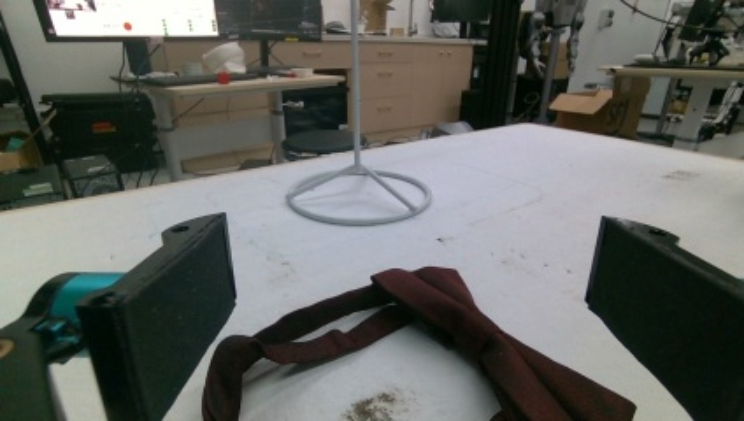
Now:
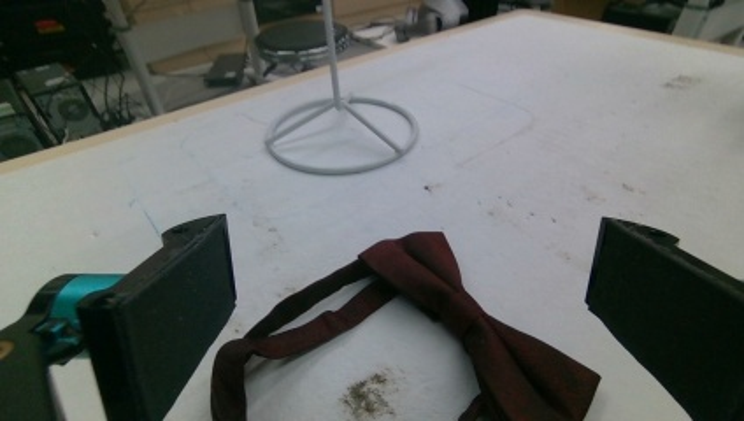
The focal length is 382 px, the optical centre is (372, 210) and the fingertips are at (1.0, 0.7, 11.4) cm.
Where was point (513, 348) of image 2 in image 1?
[534, 365]
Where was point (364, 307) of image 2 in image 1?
[374, 331]
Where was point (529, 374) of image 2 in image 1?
[555, 392]
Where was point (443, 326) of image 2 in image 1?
[457, 354]
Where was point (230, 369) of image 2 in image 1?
[229, 361]
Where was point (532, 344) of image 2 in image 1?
[555, 365]
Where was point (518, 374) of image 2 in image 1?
[542, 389]
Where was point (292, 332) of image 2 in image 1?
[297, 344]
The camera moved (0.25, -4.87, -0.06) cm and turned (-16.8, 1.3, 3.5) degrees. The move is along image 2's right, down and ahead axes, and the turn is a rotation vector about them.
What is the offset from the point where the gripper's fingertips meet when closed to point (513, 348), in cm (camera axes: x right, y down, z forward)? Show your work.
Same point in image 1: (534, 365)
Lens distortion: small
With the camera's turn undone = (534, 365) rotated by (16.8, -1.3, -3.5) degrees = (519, 236)
Parallax in y = 236 - 348 = -112 px
Pixels from centre = 236 - 210 = 26 px
Depth = (focal length * move down - pixels from centre * move ahead) / parallax = (382 * (-4.87) - 26 * (-0.06)) / (-112) = (-1860.34 - (-1.56)) / (-112) = -1858.78 / (-112) = 16.6 cm
Right of the camera = (x - centre x) * depth / focal length = (513 - 372) * 16.6 / 382 = 6.1 cm
Down from the camera = (y - centre y) * depth / focal length = (348 - 210) * 16.6 / 382 = 6.0 cm
From the fingertips = (right, down, depth) - fingertips = (6.1, 6.0, 16.6) - (1.0, 0.7, 11.4) = (5.1, 5.3, 5.2) cm
Between the fingers? no
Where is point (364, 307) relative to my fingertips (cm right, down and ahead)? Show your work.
Same point in image 1: (374, 331)
Lens distortion: small
With the camera's turn undone = (374, 331) rotated by (16.8, -1.3, -3.5) degrees = (369, 215)
Parallax in y = 215 - 307 = -92 px
Pixels from centre = 215 - 210 = 5 px
Depth = (focal length * move down - pixels from centre * move ahead) / parallax = (382 * (-4.87) - 5 * (-0.06)) / (-92) = (-1860.34 - (-0.3)) / (-92) = -1860.04 / (-92) = 20.2 cm
Right of the camera = (x - centre x) * depth / focal length = (364 - 372) * 20.2 / 382 = -0.4 cm
Down from the camera = (y - centre y) * depth / focal length = (307 - 210) * 20.2 / 382 = 5.1 cm
From the fingertips = (right, down, depth) - fingertips = (-0.4, 5.1, 20.2) - (1.0, 0.7, 11.4) = (-1.4, 4.4, 8.8) cm
Between the fingers? no
